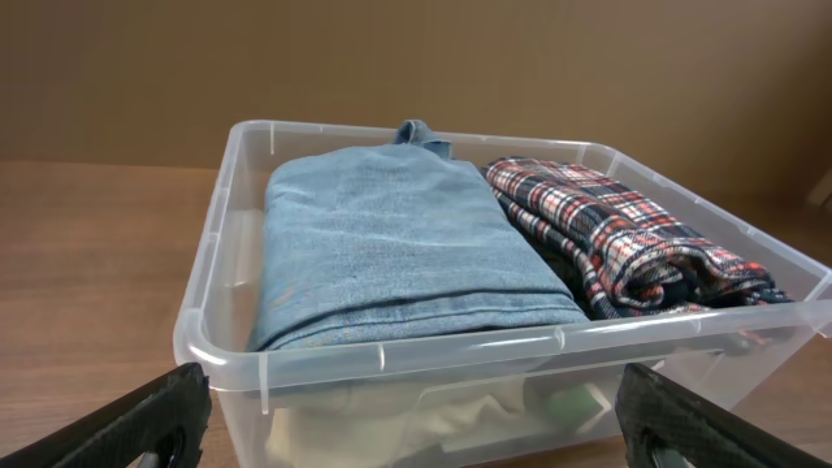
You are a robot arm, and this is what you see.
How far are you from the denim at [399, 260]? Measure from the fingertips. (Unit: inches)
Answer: 5.6 inches
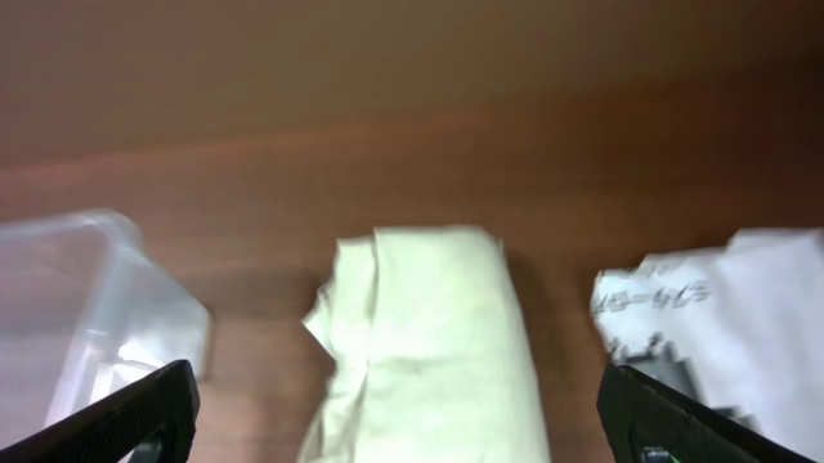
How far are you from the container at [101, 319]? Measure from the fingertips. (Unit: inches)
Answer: 9.3 inches
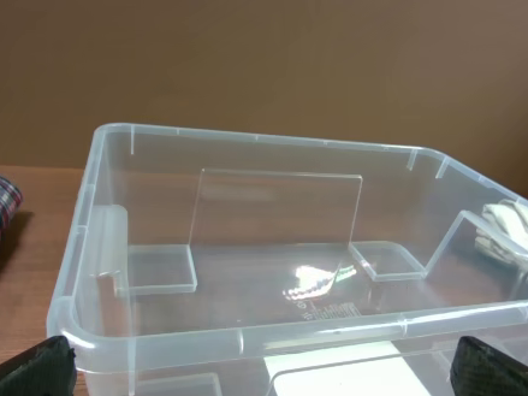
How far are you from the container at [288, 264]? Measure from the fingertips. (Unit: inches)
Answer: 13.8 inches
